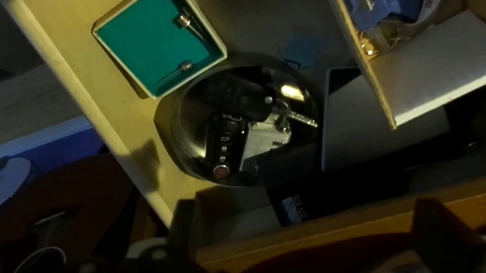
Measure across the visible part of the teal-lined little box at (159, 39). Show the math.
Actual size ≈ 7.4 cm
Opposite edges: (122, 68), (199, 11)
Apparent size = √((199 - 122)² + (68 - 11)²) = 96 px
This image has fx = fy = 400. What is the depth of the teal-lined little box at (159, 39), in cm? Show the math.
Distance = focal length · actual size / apparent size = 400 · 7.4 / 96 = 30.8 cm
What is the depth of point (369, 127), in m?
0.337
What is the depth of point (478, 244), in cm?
12.5
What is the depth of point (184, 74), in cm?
31.8
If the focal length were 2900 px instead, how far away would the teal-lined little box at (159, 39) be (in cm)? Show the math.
Distance = focal length · actual size / apparent size = 2900 · 7.4 / 96 = 223.5 cm
